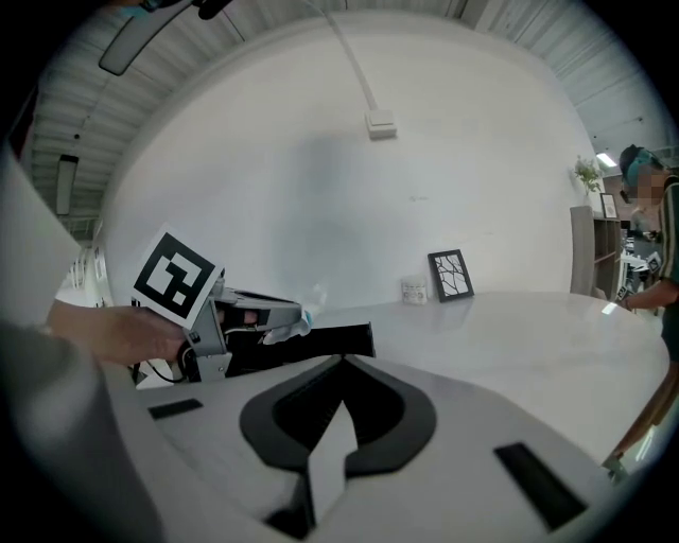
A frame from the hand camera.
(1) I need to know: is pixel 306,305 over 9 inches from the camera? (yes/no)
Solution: Yes
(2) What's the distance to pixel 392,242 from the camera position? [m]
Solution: Around 0.459 metres
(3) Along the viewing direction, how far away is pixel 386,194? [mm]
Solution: Around 436 millimetres
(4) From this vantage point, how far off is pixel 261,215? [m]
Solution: Around 0.490 metres
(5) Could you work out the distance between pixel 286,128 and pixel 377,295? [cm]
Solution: Around 64.9 centimetres
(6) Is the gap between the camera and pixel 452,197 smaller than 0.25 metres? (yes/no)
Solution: No
